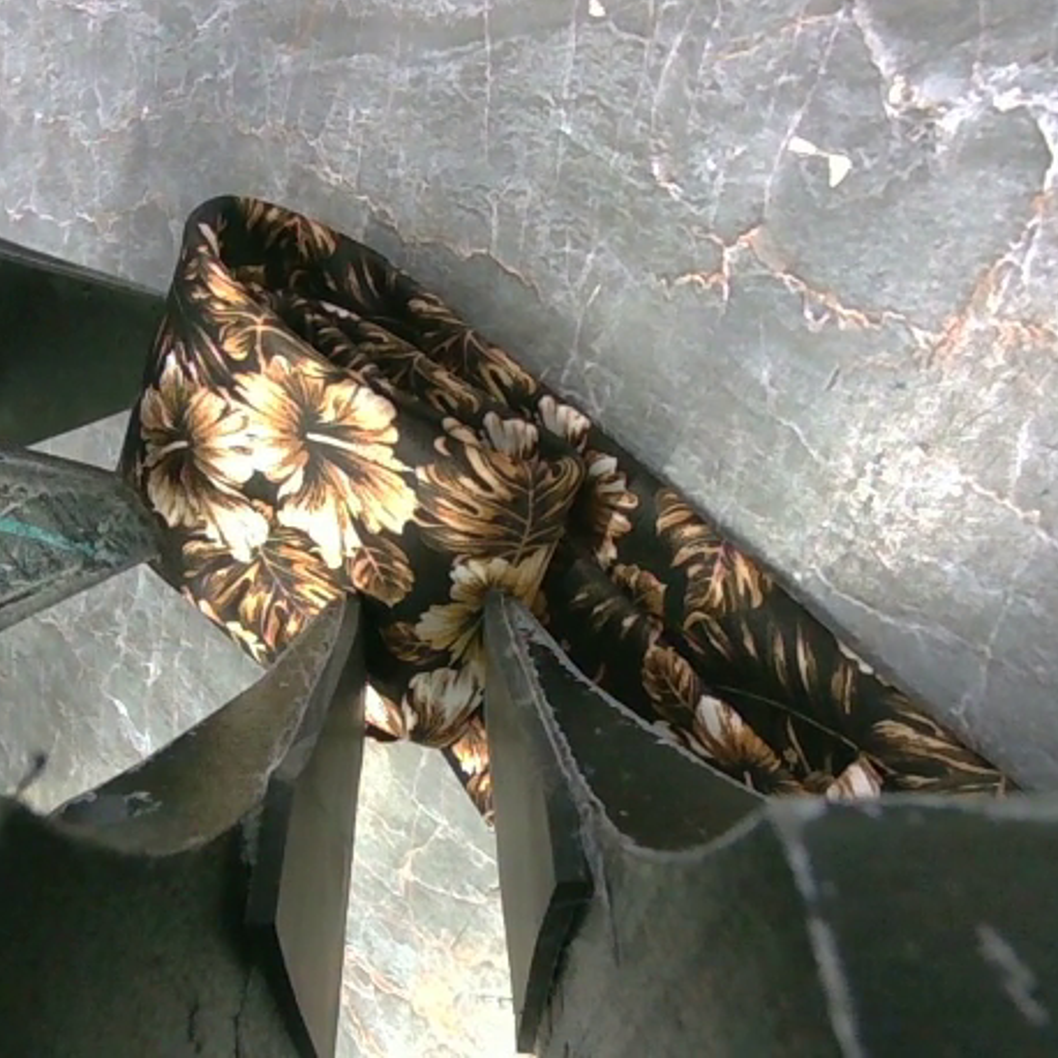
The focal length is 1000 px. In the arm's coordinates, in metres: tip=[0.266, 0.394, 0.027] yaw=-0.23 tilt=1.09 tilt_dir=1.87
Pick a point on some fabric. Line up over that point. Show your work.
Fabric: pixel (354, 458)
Spot straight below the gripper: (507, 608)
Offset right in the image ~ 0.003 m
Offset up in the image ~ 0.024 m
Image right, in the arm's axes = (cos(yaw), sin(yaw)) = (cos(-0.23), sin(-0.23)) = (0.974, -0.228)
Image up, in the arm's axes = (-sin(yaw), cos(yaw)) = (0.228, 0.974)
Move = offset right * image right + offset up * image up = 0.003 * (0.974, -0.228) + 0.024 * (0.228, 0.974) = (0.008, 0.023) m
New position = tip + move = (0.266, 0.394) + (0.008, 0.023) = (0.274, 0.417) m
Distance to move = sqrt(0.008**2 + 0.023**2) = 0.024 m
Lined up to begin with (within 0.02 m)? 0.024 >= 0.02, so no
